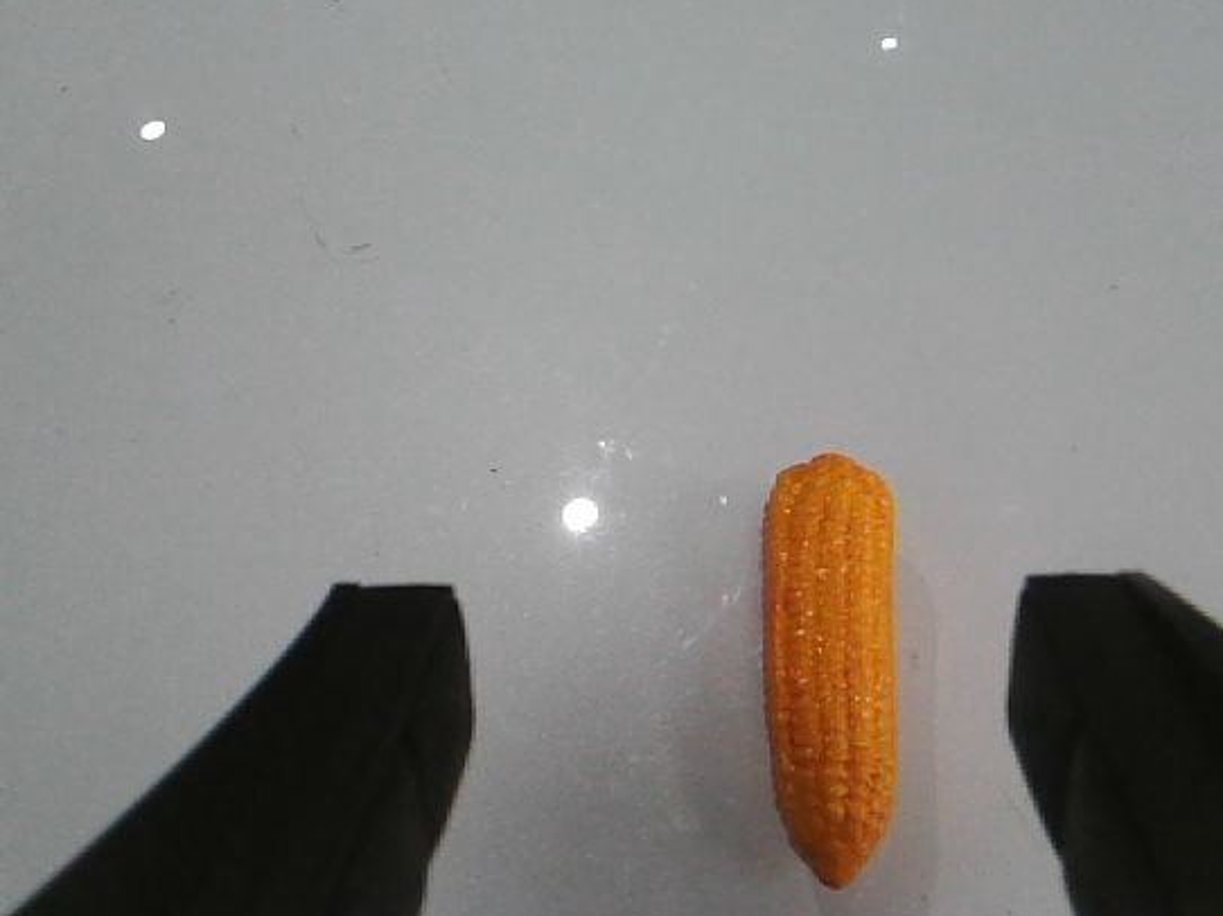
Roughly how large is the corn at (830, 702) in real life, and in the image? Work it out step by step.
Real size ≈ 13.6 cm
Endpoints: (828, 454), (833, 887)
Size in the image = √((833 - 828)² + (887 - 454)²) = 433 px
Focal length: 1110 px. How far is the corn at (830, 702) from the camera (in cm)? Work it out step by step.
Depth = focal length × real size / size in the image = 1110 × 13.6 / 433 = 34.9 cm
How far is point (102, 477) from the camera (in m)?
0.476
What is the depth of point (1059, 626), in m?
0.103
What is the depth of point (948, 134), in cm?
54.0
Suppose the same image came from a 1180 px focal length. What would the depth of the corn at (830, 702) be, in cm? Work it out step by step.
Depth = focal length × real size / size in the image = 1180 × 13.6 / 433 = 37.1 cm
